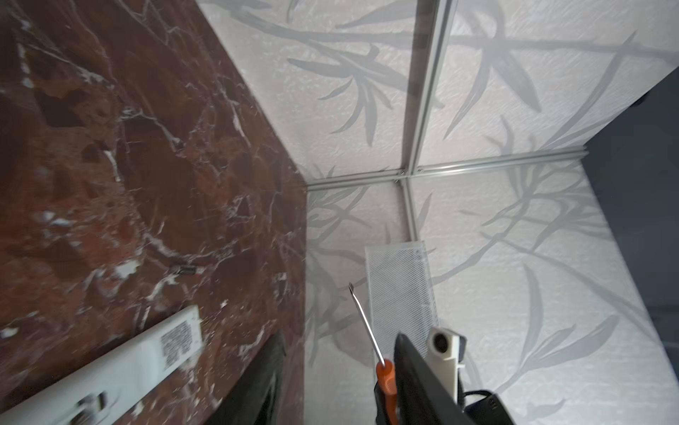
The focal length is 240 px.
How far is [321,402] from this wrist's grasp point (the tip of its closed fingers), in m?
0.779

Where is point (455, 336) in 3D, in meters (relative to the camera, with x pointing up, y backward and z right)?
(-0.147, -0.302, 0.149)

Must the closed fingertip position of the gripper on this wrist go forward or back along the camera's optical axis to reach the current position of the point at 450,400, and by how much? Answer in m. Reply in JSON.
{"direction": "back", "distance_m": 0.032}

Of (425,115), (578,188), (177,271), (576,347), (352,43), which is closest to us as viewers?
(177,271)

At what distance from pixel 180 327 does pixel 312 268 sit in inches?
23.40

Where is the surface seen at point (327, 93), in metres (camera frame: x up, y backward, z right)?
(0.266, -0.575, -0.026)

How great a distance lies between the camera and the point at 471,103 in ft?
2.025

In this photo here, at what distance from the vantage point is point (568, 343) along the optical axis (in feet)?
2.142

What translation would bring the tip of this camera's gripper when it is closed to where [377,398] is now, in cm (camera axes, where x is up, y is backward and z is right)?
(-13.8, -16.4, 4.4)

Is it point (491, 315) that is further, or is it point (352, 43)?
point (491, 315)

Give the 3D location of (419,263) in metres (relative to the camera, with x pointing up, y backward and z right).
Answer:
(-0.153, -0.754, 0.257)

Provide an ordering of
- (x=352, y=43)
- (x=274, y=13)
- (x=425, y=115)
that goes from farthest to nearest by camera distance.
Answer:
(x=425, y=115) > (x=352, y=43) > (x=274, y=13)

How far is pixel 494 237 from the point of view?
77.4 centimetres

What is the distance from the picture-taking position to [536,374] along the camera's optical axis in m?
0.643

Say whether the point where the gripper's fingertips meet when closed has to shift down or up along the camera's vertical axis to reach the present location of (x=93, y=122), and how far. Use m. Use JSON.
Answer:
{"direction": "up", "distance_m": 0.124}

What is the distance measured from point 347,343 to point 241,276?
48.0 cm

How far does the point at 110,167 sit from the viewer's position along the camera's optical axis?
22.0 centimetres

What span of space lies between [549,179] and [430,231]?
1.404 feet

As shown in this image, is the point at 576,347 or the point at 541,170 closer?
the point at 576,347

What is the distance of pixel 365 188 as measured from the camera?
911 mm

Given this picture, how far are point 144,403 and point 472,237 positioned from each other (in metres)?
0.846

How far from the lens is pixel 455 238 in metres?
0.794

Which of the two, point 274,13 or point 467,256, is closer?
point 274,13

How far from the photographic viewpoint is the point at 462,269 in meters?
0.759

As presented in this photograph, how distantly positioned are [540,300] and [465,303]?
8.11 inches

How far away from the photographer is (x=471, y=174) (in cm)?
85.5

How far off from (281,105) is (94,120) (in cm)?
43.1
